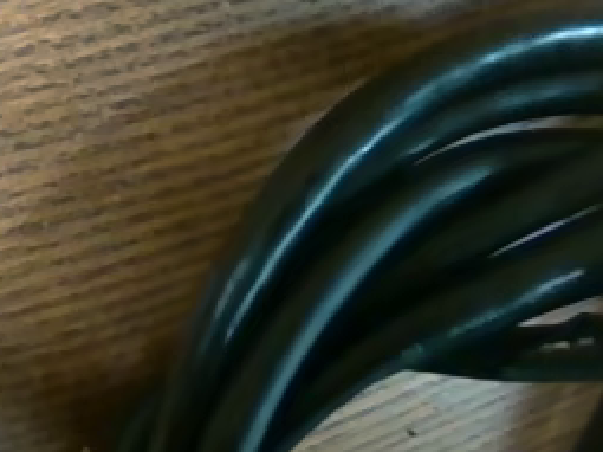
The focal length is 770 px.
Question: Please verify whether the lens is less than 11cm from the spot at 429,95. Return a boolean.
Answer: true

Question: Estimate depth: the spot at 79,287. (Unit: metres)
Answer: 0.082m

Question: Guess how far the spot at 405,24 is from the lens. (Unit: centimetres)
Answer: 9.1cm

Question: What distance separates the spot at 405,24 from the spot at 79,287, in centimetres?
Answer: 4.7cm

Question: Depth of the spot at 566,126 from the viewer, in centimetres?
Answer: 9.7cm

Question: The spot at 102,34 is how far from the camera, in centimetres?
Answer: 7.4cm

